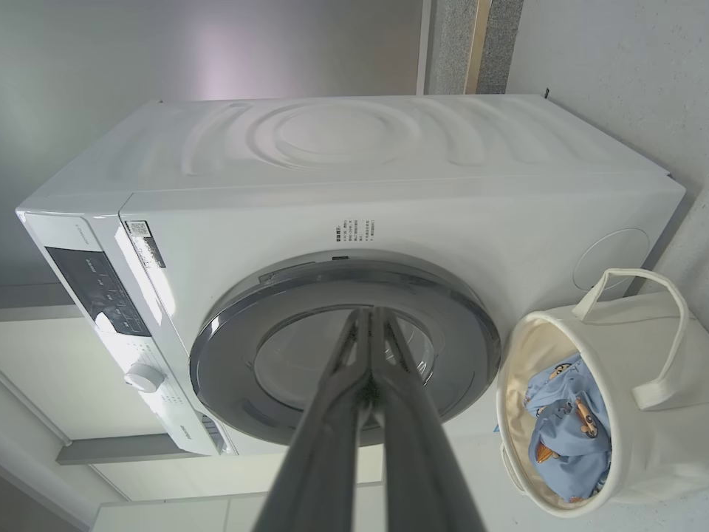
Depth reading at the spot at pixel (370,118) (centimetres)? Return JSON. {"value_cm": 63.9}
Checking: how far is the spot at pixel (40,406) from my camera right now (centimetres)? Return JSON. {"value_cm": 163.3}
Need depth of the spot at pixel (404,300) from the camera. Use centimetres. Return JSON. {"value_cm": 47.9}
Depth estimate for the spot at pixel (625,431), please. Use centimetres. Return JSON. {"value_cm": 34.9}
